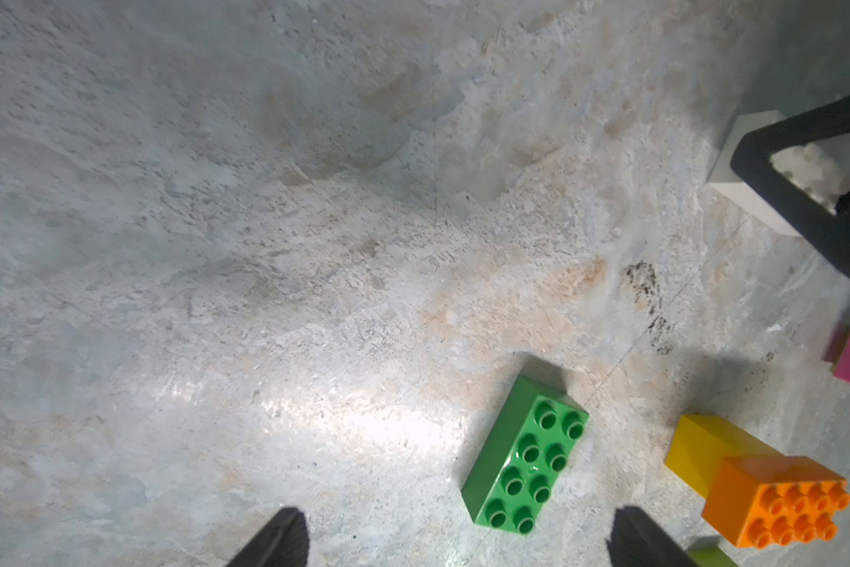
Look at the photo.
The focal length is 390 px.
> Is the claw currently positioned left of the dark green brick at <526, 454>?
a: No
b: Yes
b
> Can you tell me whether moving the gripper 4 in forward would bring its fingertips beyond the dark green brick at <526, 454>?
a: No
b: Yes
b
